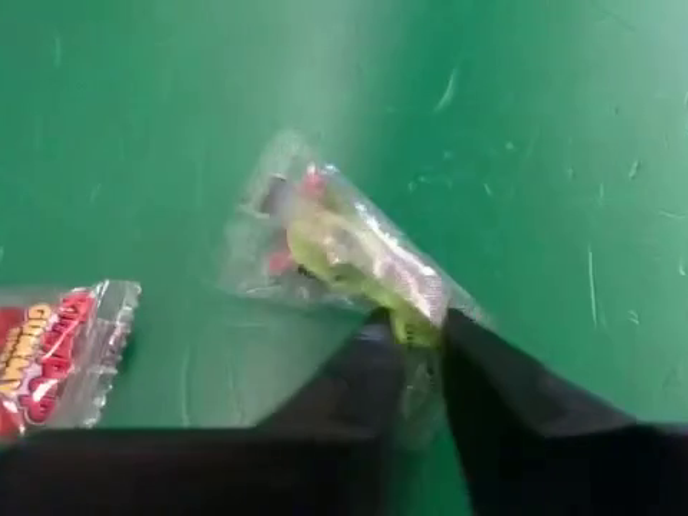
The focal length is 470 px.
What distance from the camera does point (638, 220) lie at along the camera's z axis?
0.391 ft

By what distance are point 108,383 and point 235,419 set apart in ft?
0.081

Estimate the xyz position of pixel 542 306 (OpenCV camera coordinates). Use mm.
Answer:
(47, 11, 108)

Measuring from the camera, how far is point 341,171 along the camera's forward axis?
119mm

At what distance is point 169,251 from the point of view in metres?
0.107

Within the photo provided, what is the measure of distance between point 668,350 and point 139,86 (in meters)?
0.149

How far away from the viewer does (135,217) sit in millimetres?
111

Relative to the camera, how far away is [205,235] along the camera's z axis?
0.108 metres

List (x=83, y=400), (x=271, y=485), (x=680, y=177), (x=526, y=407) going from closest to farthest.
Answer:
1. (x=271, y=485)
2. (x=526, y=407)
3. (x=83, y=400)
4. (x=680, y=177)

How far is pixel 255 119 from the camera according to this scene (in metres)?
0.124

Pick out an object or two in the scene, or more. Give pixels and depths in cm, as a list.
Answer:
- red-wrapped sweet [19,353]: 9.0 cm

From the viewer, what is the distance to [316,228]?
0.106 metres

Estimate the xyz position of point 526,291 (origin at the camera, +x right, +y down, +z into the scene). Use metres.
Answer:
(0.044, 0.008, 0.109)

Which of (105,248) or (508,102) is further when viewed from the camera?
(508,102)

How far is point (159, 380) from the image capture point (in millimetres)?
93

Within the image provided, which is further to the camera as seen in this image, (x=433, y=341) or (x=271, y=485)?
(x=433, y=341)

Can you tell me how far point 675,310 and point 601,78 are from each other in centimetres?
7.6

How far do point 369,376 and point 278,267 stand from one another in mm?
40
